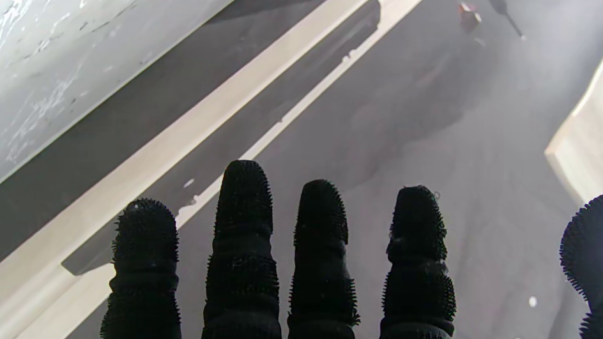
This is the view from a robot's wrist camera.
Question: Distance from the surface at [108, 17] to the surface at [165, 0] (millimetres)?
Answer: 70 millimetres

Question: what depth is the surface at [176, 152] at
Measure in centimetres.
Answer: 43.8 centimetres

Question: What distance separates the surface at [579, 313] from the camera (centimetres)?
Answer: 70.1 centimetres

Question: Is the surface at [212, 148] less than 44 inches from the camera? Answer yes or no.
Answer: yes

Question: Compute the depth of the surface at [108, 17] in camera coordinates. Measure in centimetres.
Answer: 28.5 centimetres

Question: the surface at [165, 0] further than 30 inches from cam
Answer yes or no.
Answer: no

